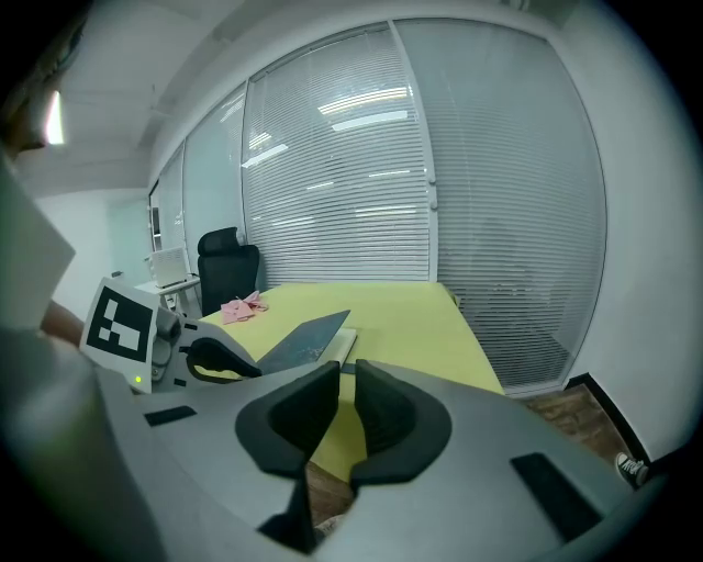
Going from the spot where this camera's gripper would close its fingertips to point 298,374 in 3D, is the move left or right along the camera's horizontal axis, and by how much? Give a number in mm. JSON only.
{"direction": "left", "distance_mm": 22}

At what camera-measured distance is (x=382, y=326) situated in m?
0.366

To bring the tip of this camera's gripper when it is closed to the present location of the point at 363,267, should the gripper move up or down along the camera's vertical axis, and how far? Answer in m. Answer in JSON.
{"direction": "up", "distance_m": 0.103}

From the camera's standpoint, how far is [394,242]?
2.258ft

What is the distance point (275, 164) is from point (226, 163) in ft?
1.685

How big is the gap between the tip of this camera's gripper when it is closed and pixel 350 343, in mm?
206

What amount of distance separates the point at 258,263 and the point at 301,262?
298 mm

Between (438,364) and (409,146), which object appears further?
(409,146)

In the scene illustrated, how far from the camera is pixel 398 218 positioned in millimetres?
662

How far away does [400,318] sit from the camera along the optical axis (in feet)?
1.288

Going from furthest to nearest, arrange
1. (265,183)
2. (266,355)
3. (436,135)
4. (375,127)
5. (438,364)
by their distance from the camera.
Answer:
(265,183) > (375,127) > (436,135) > (266,355) > (438,364)

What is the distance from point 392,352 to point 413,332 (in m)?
0.083

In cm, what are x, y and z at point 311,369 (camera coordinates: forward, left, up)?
(8.9, 2.4, -5.4)

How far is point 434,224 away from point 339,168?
488mm

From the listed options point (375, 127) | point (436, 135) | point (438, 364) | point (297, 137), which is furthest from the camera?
point (297, 137)

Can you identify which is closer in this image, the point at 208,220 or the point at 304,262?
the point at 304,262

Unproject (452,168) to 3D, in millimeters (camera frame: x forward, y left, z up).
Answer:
(556, -416, 459)

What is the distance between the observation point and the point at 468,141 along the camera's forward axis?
1.619ft

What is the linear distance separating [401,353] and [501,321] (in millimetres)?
724

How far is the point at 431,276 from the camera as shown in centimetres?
66.5

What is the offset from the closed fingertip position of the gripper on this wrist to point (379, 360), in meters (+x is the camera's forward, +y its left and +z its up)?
(0.153, -0.053, -0.086)

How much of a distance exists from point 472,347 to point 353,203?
2.230 feet

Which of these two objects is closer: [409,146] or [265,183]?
[409,146]

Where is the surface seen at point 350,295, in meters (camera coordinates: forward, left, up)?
(0.592, 0.005, -0.064)

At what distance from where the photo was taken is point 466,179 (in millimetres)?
548

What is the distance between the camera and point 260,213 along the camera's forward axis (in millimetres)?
868

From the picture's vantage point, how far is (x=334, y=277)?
81.2 cm
